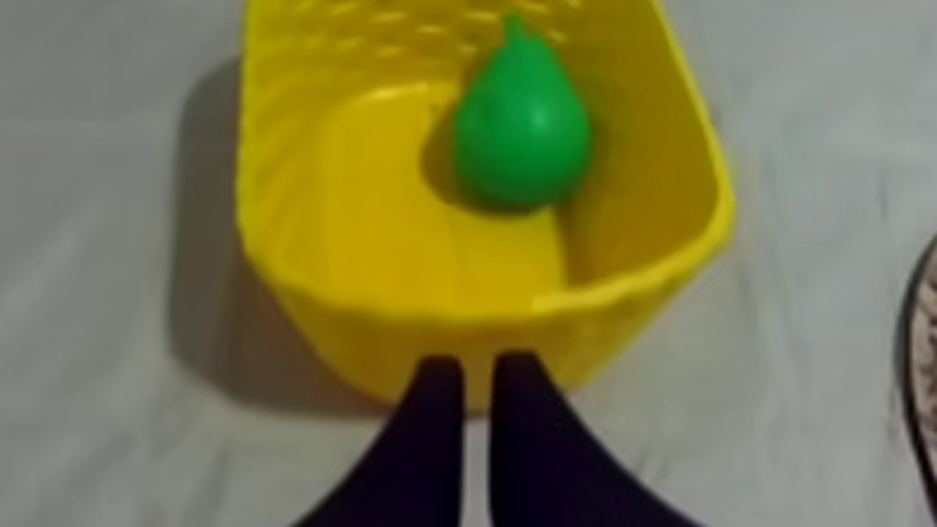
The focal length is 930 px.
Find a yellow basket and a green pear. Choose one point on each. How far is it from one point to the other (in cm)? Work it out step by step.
Yellow basket: at (410, 276), depth ≈ 45.0 cm
Green pear: at (523, 128), depth ≈ 45.0 cm
Offset in the image plane ≈ 9.0 cm
Depth offset = 45.0 − 45.0 = 0.0 cm
Distance = √(offset in the image plane² + depth offset²) = √(9.0² + 0.0²) = 9.0 cm
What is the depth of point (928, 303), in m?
0.445
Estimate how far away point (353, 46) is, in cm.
49.4
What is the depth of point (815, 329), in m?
0.444
